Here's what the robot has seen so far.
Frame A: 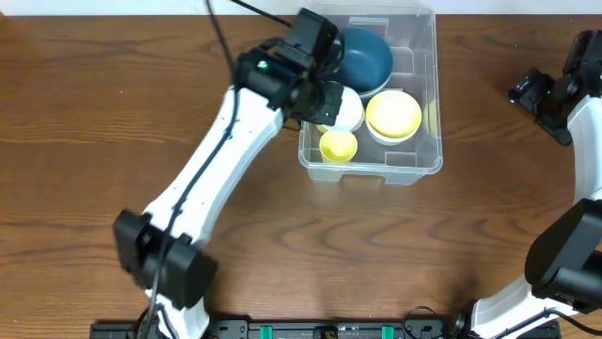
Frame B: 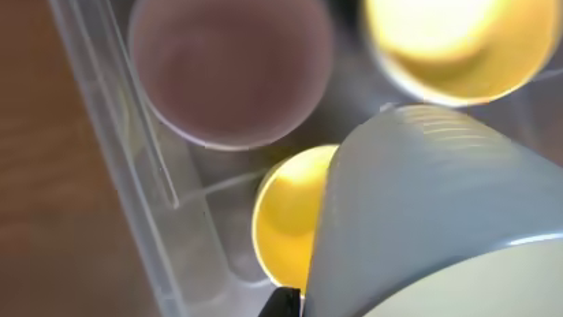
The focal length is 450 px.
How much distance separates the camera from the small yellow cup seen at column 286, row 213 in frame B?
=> Along the camera's viewing axis, the small yellow cup seen at column 286, row 213 in frame B is 11.5 inches out.
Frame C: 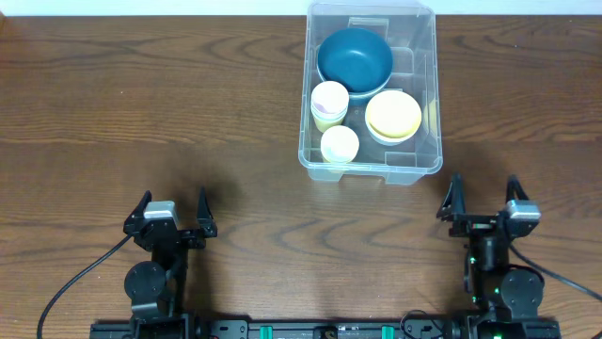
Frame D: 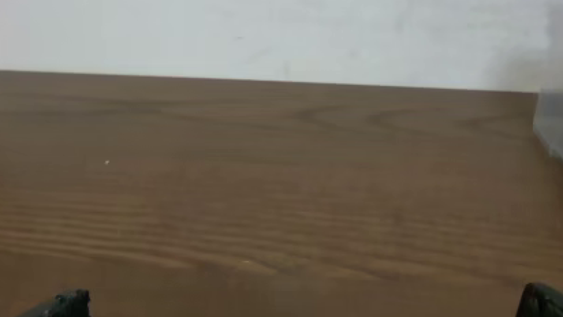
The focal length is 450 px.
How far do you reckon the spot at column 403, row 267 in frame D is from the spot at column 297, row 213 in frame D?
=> Going straight from the spot at column 403, row 267 in frame D to the spot at column 297, row 213 in frame D covers 3.9 inches.
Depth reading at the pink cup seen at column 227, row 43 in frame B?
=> As far as I can tell, the pink cup seen at column 227, row 43 in frame B is 7.0 inches from the camera.
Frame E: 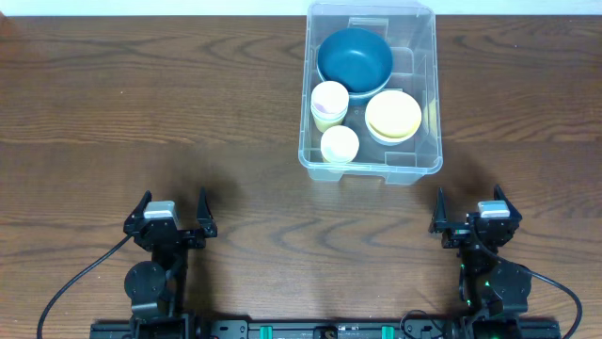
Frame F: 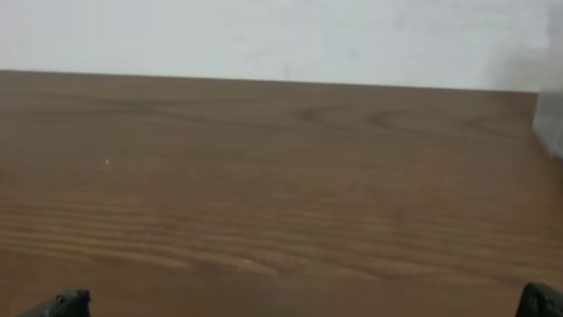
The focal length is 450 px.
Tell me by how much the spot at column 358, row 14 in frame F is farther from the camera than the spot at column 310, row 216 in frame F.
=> The camera's distance to the spot at column 358, row 14 in frame F is greater than its distance to the spot at column 310, row 216 in frame F by 6.6 inches.
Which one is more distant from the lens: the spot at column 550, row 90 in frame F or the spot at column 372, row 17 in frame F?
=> Of the spot at column 550, row 90 in frame F and the spot at column 372, row 17 in frame F, the one farther from the camera is the spot at column 372, row 17 in frame F.
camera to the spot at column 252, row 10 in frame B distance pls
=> Relative to the camera, the spot at column 252, row 10 in frame B sits at a depth of 6.9 inches.
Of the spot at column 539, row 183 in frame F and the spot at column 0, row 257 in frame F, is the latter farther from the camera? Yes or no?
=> No
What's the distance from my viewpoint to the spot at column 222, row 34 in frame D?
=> The spot at column 222, row 34 in frame D has a depth from the camera of 22.6 inches.
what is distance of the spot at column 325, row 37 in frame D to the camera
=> The spot at column 325, row 37 in frame D is at a depth of 22.1 inches.
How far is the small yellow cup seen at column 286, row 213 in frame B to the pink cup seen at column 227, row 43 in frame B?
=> The vector from the small yellow cup seen at column 286, row 213 in frame B to the pink cup seen at column 227, row 43 in frame B has a length of 5.6 inches.
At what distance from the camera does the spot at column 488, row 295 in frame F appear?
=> The distance from the camera to the spot at column 488, row 295 in frame F is 12.0 inches.
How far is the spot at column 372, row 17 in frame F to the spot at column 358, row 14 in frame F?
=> The distance of the spot at column 372, row 17 in frame F from the spot at column 358, row 14 in frame F is about 0.7 inches.
